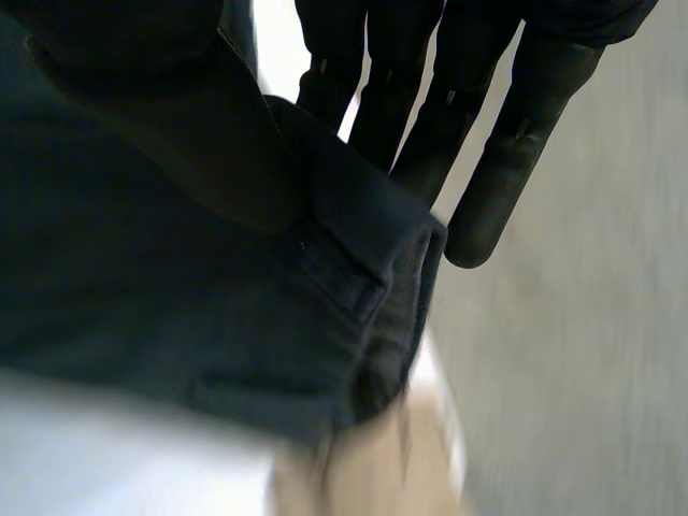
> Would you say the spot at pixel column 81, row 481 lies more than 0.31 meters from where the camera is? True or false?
false
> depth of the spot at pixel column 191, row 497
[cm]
21.8 centimeters
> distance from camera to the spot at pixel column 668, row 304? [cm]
51.3 centimeters
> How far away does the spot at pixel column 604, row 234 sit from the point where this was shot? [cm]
53.7 centimeters
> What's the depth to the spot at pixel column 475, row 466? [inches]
25.2 inches
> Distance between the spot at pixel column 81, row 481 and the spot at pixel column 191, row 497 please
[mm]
60 millimeters
